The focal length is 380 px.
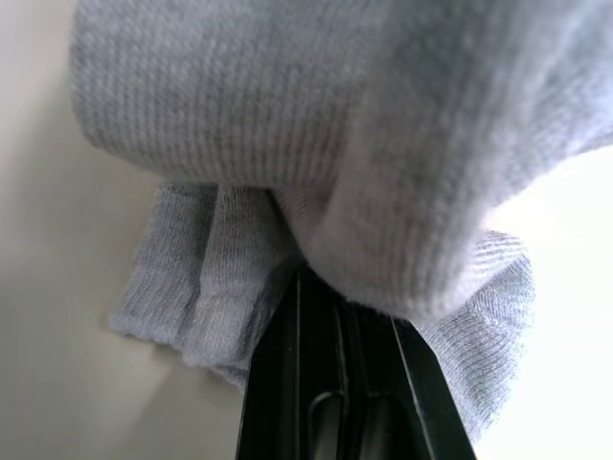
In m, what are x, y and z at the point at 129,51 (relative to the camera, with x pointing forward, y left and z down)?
(0.050, 0.024, -0.024)

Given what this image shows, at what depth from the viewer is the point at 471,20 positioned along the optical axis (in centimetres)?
4.5

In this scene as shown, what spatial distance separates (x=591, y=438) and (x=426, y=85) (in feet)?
0.412

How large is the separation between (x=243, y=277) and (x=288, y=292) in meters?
0.015

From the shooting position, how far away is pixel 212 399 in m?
0.085

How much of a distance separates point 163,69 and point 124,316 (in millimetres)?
58

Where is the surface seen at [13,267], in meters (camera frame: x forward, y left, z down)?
(0.085, 0.068, 0.009)

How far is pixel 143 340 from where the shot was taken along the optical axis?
0.085 m

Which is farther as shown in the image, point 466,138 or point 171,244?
point 171,244

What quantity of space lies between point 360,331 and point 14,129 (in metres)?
0.100

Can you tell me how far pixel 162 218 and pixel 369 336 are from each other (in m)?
0.055

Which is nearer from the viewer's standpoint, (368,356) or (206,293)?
(368,356)

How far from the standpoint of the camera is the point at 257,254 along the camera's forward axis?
0.272 feet

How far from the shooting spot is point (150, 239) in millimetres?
87

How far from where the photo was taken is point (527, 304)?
0.313 ft

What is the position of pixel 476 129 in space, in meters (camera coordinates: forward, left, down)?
(0.049, -0.022, -0.013)

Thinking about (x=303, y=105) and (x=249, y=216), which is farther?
(x=249, y=216)

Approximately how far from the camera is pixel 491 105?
0.048 m

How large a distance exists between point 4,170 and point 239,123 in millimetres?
76

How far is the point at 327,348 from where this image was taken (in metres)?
0.061

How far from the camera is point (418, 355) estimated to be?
6.2 centimetres
